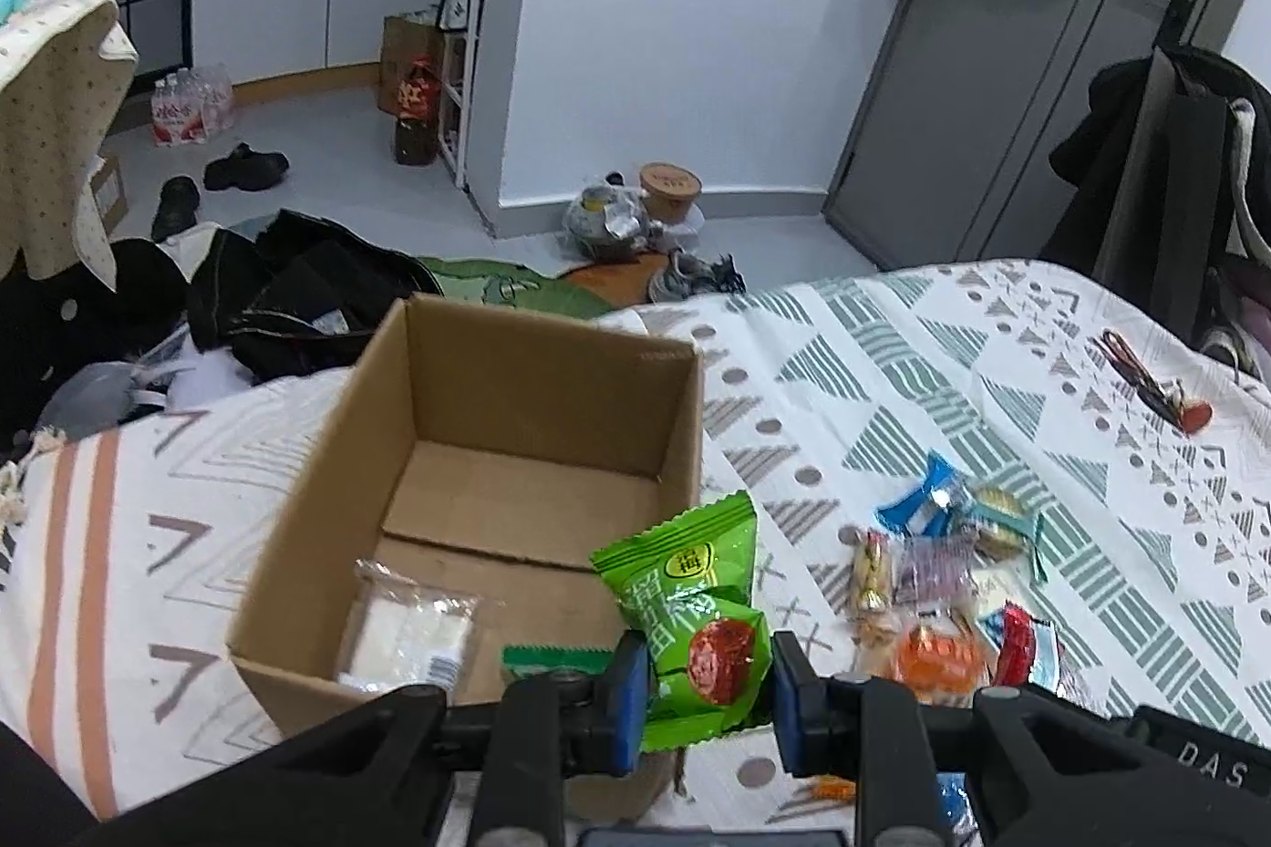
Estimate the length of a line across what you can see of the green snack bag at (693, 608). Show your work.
True size ≈ 4.7 cm
Opposite edges: (668, 521), (728, 730)
Size in pixels = √((728 - 668)² + (730 - 521)²) = 217 px
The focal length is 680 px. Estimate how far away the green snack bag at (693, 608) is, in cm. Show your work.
Distance = focal length × true size / size in pixels = 680 × 4.7 / 217 = 14.7 cm
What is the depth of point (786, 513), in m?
0.382
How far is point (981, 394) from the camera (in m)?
0.508
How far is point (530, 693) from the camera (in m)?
0.094
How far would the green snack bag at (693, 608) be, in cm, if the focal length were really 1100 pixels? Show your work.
Distance = focal length × true size / size in pixels = 1100 × 4.7 / 217 = 23.8 cm
